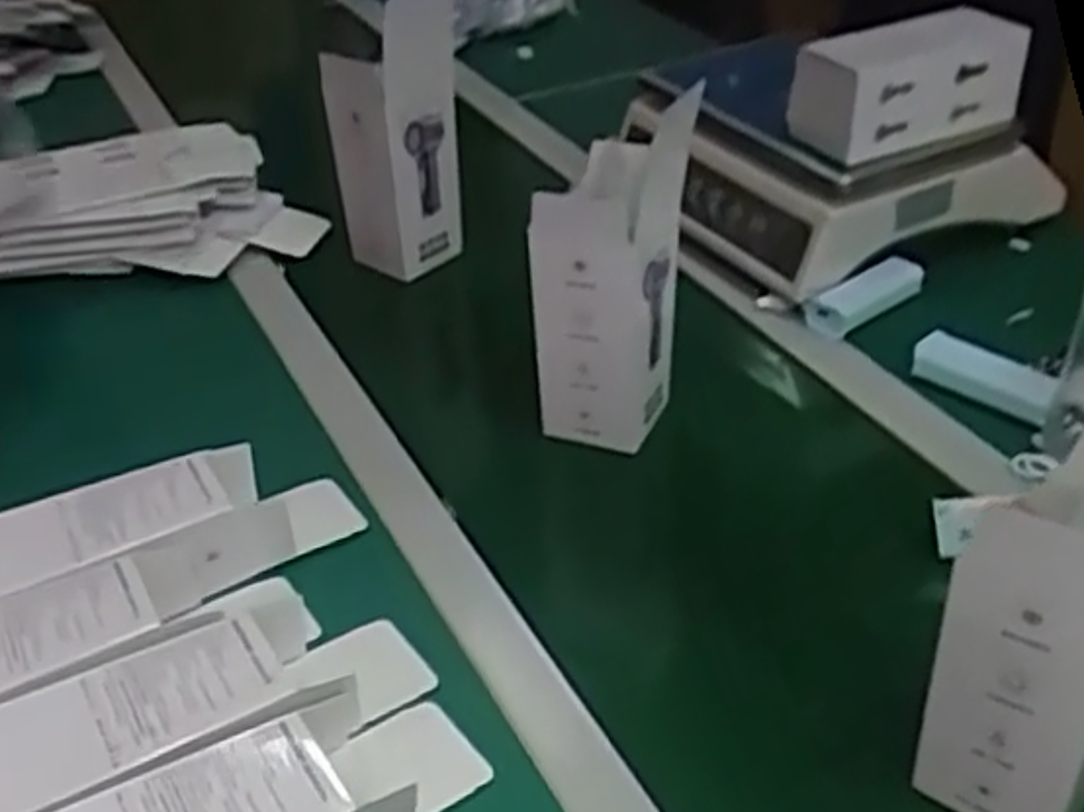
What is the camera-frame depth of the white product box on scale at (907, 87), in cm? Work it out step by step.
Opposite edges: (785, 112), (1028, 54)
Actual size parallel to the image plane ~ 19.9 cm
Size in the image = sqrt((1028 - 785)**2 + (112 - 54)**2) = 250 px
Focal length ~ 1190 px
Distance from the camera = focal length * actual size / size in the image = 1190 * 19.9 / 250 = 94.7 cm
